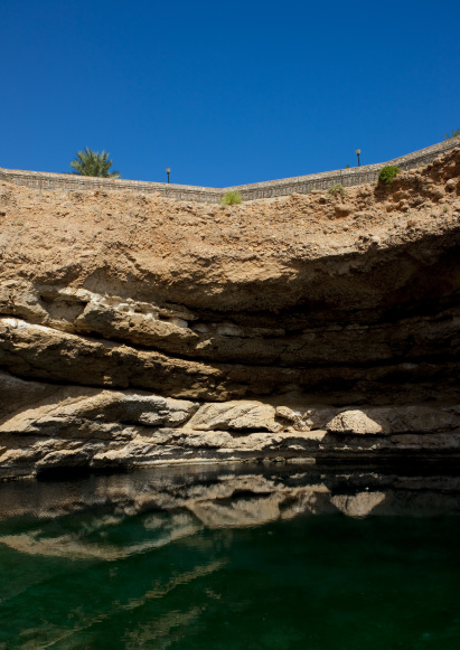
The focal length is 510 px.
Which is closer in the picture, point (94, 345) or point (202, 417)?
point (94, 345)

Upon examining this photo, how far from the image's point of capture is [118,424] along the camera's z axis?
693 inches

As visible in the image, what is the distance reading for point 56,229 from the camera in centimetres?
1619

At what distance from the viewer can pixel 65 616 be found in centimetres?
601

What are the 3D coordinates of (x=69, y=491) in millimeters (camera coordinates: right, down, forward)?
(-4425, 4613, 13880)

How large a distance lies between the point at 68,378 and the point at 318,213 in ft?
32.5

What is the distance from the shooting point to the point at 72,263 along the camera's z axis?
15779 millimetres

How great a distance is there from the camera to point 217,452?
19.0 metres

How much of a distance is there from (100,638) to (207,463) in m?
13.4

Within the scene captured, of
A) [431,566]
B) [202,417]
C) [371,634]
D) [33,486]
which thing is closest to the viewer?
[371,634]

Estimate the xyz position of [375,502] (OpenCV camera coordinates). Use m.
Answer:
(3.43, 4.20, 11.83)

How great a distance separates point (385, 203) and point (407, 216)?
1.09 metres

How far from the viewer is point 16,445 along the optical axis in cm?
1590

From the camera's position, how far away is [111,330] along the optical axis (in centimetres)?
1643

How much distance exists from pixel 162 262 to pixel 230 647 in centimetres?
1311

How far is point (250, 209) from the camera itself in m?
17.5

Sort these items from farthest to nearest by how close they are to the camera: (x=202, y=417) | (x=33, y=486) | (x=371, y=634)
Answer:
(x=202, y=417) > (x=33, y=486) > (x=371, y=634)

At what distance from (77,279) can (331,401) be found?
427 inches

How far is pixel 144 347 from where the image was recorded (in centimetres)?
1764

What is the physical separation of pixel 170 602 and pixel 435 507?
7301 millimetres

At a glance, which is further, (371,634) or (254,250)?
(254,250)

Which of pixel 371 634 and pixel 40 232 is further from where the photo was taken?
pixel 40 232

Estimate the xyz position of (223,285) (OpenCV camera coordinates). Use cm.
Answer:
(-23, -131, 1723)
